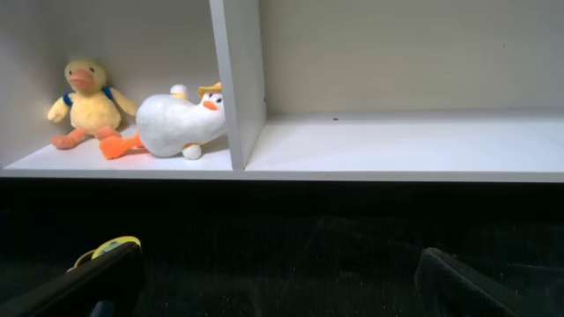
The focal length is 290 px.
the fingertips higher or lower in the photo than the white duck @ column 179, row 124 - lower
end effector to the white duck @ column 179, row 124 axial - 23.7 cm
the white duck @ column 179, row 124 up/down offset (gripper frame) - 4.6 cm down
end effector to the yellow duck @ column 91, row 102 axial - 32.2 cm
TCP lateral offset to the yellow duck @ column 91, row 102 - 27.7 cm left
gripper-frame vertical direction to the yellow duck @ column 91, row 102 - down
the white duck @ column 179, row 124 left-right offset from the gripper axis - 12.1 cm left
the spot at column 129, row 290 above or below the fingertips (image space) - below
